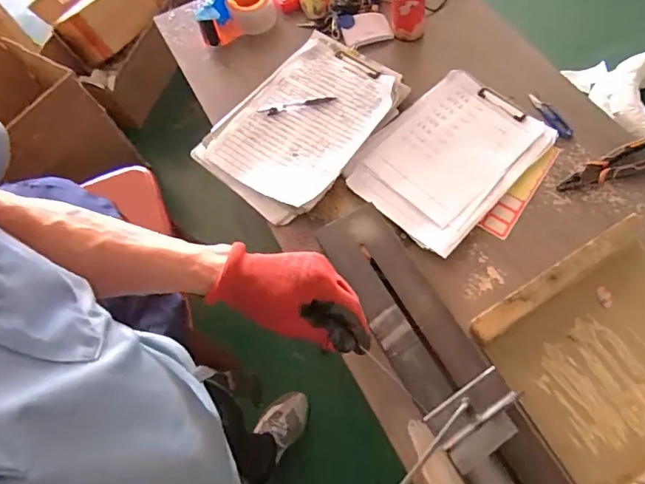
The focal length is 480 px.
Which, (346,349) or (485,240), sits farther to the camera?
(485,240)

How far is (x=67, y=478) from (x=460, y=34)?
0.881m

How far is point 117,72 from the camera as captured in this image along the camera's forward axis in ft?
5.225

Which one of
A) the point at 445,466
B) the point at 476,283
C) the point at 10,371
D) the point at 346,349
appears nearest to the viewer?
the point at 10,371

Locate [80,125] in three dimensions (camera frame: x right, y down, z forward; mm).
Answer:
(-680, -338, 1418)

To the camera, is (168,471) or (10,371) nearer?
(10,371)

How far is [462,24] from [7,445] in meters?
0.902

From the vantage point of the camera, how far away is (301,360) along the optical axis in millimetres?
1300

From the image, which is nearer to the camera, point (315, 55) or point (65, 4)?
point (315, 55)

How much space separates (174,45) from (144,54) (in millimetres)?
719

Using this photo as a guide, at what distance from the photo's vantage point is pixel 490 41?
0.851 metres

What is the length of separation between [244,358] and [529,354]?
788 mm

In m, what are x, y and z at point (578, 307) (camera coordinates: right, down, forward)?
(0.349, 0.088, 0.627)

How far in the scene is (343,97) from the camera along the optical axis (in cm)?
80.0

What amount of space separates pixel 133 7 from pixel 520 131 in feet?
4.430

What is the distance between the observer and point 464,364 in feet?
1.970

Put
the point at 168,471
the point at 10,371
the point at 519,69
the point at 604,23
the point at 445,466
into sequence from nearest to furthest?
the point at 10,371 → the point at 168,471 → the point at 445,466 → the point at 519,69 → the point at 604,23

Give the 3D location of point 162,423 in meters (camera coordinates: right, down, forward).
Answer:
(-0.104, 0.118, 0.352)

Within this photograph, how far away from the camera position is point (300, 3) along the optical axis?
3.029 ft

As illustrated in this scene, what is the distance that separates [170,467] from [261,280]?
0.489 ft

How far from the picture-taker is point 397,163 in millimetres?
772

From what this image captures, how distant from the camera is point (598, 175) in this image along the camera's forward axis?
0.694 metres

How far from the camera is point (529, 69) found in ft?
2.691
